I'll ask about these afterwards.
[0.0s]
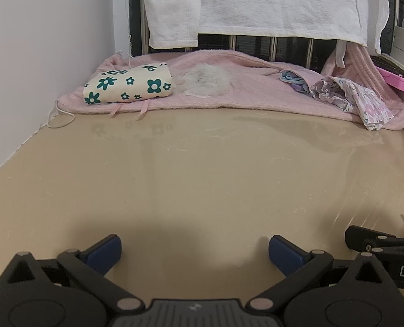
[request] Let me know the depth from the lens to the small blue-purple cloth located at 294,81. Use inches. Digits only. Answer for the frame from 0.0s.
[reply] 20.1
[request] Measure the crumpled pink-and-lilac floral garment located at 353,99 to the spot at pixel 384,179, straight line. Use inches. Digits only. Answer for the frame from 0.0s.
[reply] 9.3
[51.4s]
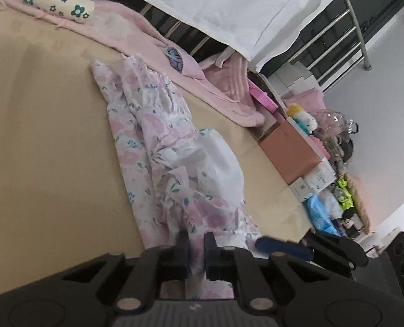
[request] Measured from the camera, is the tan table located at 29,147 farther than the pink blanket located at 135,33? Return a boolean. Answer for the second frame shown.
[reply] false
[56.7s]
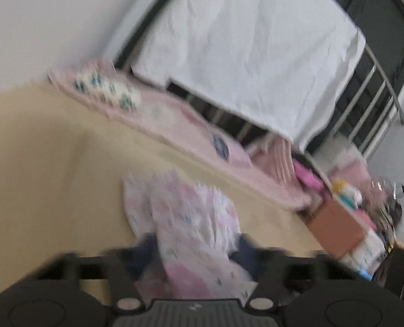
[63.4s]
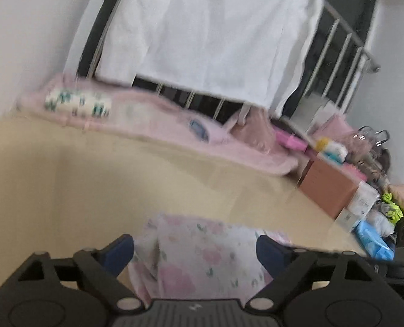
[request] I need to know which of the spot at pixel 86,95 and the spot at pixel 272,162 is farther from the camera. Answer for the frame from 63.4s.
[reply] spot at pixel 272,162
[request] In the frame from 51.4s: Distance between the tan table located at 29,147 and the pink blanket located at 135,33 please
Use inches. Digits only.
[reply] 19.9
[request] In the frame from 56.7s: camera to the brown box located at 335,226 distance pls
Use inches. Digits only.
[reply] 22.7
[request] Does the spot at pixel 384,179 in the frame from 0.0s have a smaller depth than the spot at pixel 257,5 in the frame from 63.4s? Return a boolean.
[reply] true
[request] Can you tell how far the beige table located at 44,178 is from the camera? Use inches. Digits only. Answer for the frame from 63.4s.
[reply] 9.6
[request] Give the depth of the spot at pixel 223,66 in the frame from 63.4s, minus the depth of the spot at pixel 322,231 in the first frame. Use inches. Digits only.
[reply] 24.2
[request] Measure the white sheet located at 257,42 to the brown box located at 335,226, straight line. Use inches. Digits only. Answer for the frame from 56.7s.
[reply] 26.8
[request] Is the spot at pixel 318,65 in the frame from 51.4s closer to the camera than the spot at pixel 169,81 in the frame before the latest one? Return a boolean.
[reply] false
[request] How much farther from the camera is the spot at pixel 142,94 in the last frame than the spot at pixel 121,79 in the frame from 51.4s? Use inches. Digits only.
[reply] 18.5
